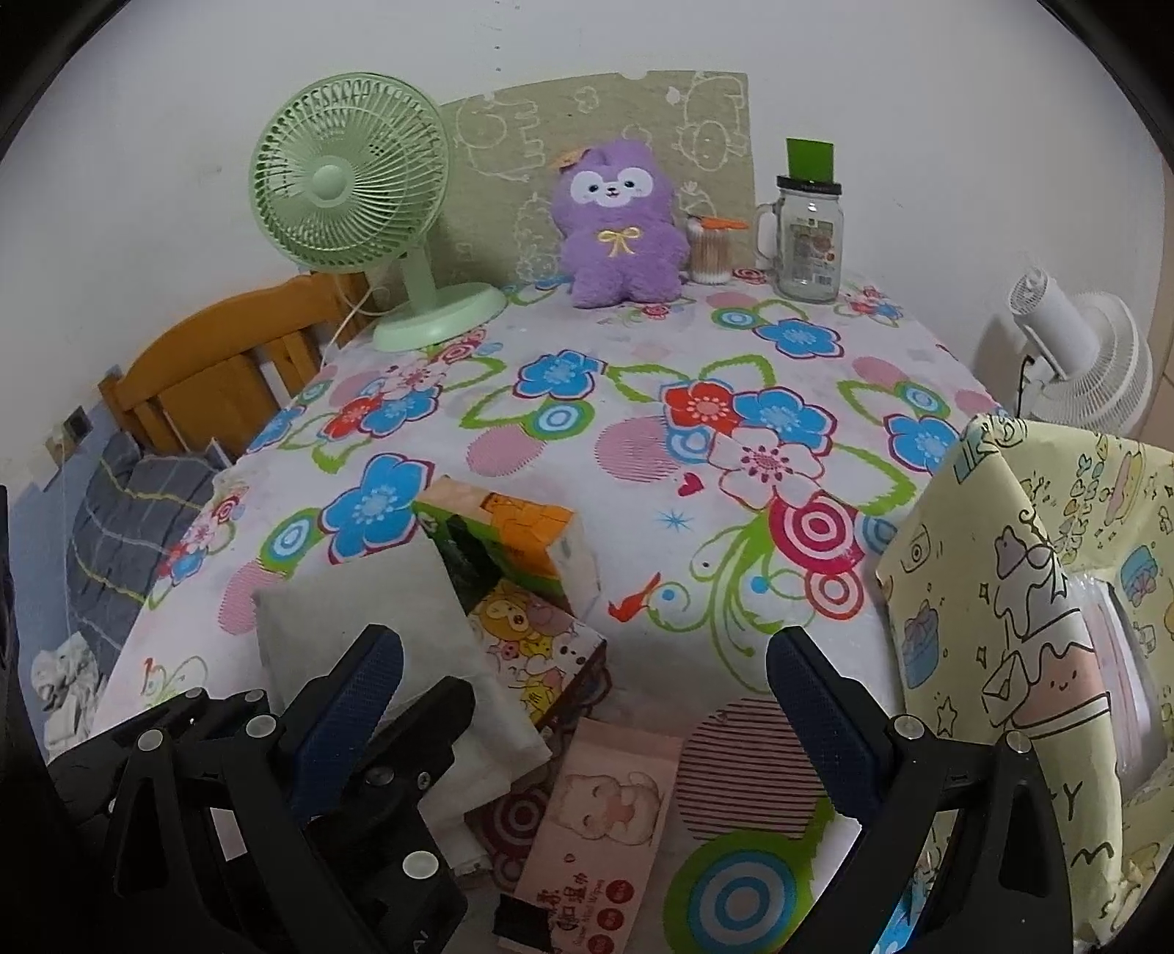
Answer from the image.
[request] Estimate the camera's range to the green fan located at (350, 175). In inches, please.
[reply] 11.1 inches
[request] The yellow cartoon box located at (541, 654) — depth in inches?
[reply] 6.1 inches
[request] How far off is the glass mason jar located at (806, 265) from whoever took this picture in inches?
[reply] 15.4 inches
